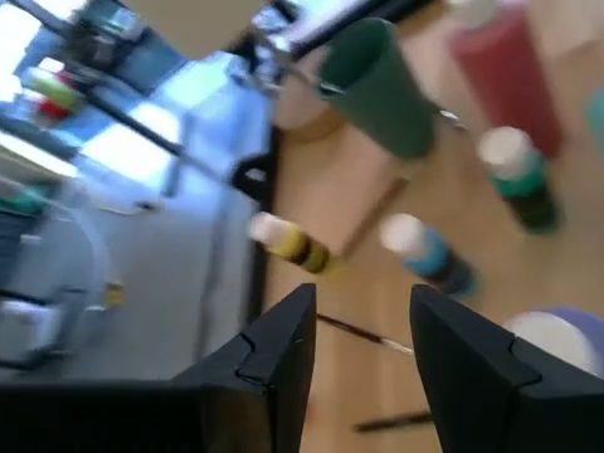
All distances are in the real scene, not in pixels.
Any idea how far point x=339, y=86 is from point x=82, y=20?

Approximately 260.5cm

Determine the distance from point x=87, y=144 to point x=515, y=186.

Approximately 502.2cm

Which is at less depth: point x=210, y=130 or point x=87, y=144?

Point x=210, y=130

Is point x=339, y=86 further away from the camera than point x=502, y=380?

Yes

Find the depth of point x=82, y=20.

Approximately 239.8cm

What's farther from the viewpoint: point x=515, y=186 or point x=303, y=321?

Point x=515, y=186

